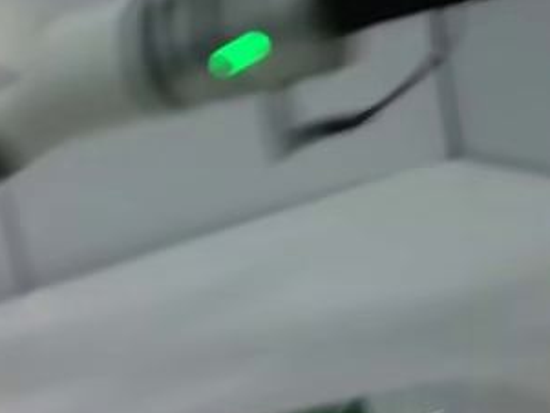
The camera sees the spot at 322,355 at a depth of 25.0 inches.
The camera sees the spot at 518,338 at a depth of 23.6 inches.
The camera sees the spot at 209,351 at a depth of 26.8 inches.
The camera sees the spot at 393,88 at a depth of 39.0 inches.
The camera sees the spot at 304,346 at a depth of 25.8 inches.
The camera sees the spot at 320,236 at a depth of 34.4 inches.
